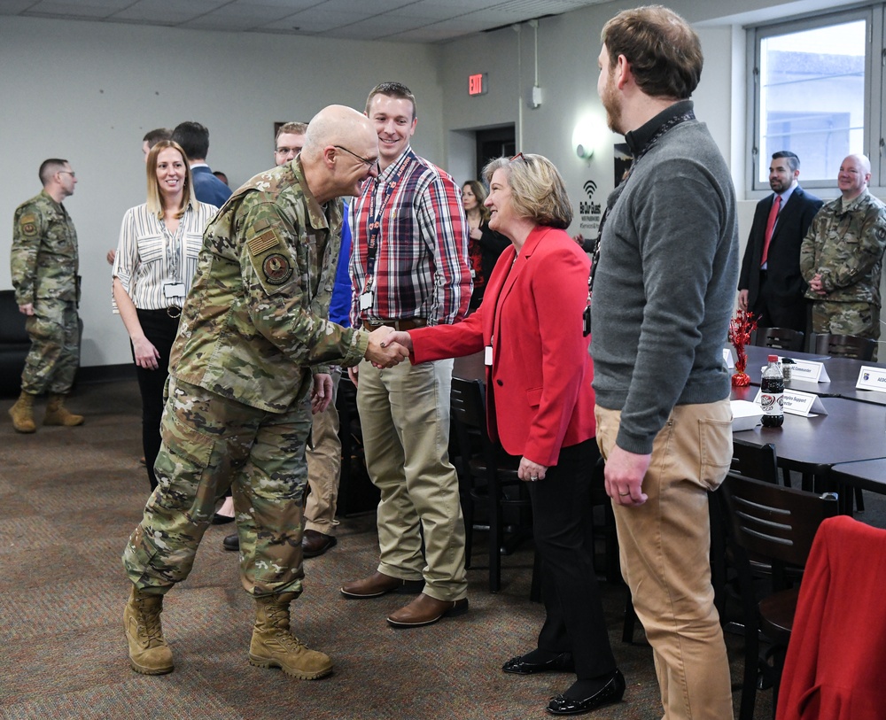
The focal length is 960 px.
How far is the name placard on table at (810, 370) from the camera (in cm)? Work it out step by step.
Edges: (790, 375), (830, 379)
Real size ≈ 15.8 cm
Size in pixels = sqrt((830 - 790)^2 + (379 - 375)^2) = 40 px
Distance from the camera = focal length * real size / size in pixels = 960 * 15.8 / 40 = 379.2 cm
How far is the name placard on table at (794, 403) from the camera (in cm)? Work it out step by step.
Edges: (754, 397), (826, 411)
Real size ≈ 24.6 cm
Size in pixels = sqrt((826 - 754)^2 + (411 - 397)^2) = 73 px
Distance from the camera = focal length * real size / size in pixels = 960 * 24.6 / 73 = 323.5 cm
